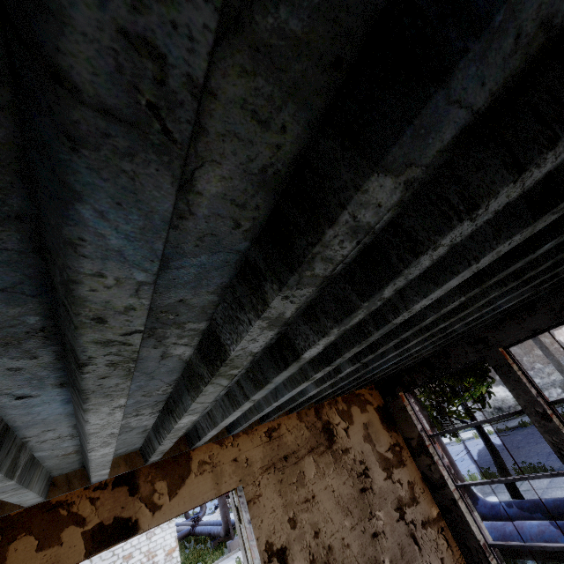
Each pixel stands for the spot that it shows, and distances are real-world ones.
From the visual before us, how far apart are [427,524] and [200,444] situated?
13.0 feet

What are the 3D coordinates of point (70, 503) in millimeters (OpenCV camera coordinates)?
(-2203, 2304, 2932)

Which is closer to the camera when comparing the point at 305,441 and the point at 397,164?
the point at 397,164

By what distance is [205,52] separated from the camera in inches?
12.7

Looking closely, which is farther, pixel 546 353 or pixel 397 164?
pixel 546 353

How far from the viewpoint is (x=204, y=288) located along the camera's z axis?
3.34 feet

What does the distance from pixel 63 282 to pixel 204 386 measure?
106 cm

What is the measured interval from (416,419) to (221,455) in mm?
3555

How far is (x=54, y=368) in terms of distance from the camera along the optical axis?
111 centimetres

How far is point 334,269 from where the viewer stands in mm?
886

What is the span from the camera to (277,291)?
89cm

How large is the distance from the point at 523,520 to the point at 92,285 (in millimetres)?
9716

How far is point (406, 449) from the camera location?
17.1ft

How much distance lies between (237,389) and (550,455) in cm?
1663

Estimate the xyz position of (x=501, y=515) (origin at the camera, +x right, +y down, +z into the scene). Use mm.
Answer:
(5187, 5519, 6652)

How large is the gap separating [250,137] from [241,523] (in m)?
4.69

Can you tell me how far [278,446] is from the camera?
13.8 feet

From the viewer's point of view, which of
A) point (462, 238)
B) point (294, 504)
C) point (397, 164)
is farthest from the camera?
point (294, 504)

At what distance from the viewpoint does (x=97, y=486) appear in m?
3.10

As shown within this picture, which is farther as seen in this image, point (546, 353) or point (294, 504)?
point (546, 353)

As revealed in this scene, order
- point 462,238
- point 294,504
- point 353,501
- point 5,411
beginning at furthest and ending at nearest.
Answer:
point 353,501 > point 294,504 > point 5,411 > point 462,238

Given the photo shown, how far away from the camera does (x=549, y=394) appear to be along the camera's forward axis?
19.7 meters

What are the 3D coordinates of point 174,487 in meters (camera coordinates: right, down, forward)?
(-1.29, 2.47, 3.39)
